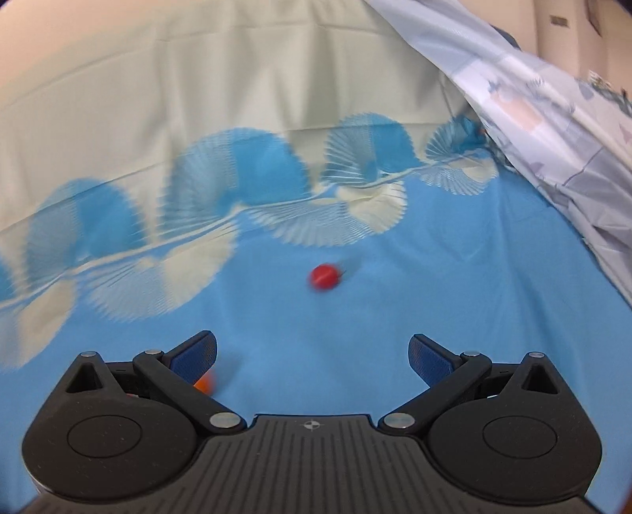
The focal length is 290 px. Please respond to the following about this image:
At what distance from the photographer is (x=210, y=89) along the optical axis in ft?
1.315

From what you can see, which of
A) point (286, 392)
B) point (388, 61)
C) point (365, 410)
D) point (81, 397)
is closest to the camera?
point (81, 397)

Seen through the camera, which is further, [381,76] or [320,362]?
[381,76]

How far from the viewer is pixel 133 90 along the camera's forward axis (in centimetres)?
34.8

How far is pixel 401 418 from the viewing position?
0.058 meters

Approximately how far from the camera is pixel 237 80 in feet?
1.349

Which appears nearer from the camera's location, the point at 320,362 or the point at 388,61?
the point at 320,362

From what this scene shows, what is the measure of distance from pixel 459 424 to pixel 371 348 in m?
0.215

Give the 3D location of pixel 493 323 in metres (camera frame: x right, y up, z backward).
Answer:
(0.181, -0.058, -0.255)

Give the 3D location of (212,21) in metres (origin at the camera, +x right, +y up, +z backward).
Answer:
(-0.171, 0.413, -0.353)

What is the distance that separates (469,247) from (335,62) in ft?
1.348

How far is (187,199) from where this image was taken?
0.439 m

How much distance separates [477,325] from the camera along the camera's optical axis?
260 mm

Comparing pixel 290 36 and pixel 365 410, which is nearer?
pixel 365 410

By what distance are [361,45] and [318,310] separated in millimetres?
523

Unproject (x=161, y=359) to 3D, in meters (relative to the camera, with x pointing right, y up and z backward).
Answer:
(-0.051, -0.032, -0.087)

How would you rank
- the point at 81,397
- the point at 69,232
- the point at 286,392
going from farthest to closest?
the point at 69,232, the point at 286,392, the point at 81,397

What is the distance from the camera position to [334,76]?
47.3 centimetres

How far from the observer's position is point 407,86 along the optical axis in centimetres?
53.7

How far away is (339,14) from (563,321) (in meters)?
0.630

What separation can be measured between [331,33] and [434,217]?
40.0 cm

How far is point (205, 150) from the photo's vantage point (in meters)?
0.432

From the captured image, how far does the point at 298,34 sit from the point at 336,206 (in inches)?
13.16
